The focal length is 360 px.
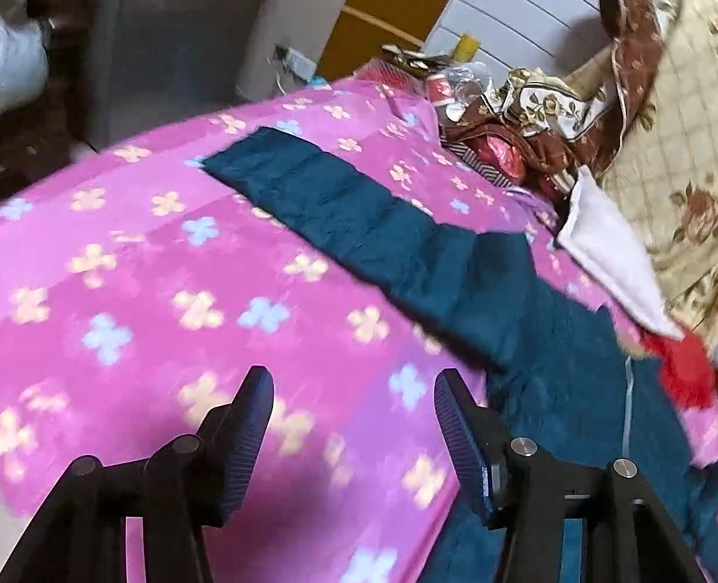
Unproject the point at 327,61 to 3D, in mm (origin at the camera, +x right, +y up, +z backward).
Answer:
(-116, 866, -1170)

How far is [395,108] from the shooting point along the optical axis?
30.01 inches

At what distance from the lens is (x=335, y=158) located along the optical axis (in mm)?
489

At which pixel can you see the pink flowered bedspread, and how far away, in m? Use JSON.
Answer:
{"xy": [133, 282], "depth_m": 0.290}

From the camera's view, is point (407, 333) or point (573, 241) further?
point (573, 241)

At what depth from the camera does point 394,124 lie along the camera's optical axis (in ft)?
2.401

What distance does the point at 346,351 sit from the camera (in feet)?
1.127

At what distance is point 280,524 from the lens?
22.3cm

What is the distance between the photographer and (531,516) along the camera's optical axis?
55 mm

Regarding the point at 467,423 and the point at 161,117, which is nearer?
the point at 467,423

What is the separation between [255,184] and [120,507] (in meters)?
0.400

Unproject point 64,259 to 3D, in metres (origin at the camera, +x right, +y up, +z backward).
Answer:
(-0.285, 0.030, -0.267)

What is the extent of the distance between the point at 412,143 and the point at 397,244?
379 millimetres

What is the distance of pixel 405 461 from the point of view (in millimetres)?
295

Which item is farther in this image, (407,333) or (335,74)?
(335,74)

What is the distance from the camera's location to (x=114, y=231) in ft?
1.022

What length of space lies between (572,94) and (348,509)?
109.8cm

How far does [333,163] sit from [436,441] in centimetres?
37.2
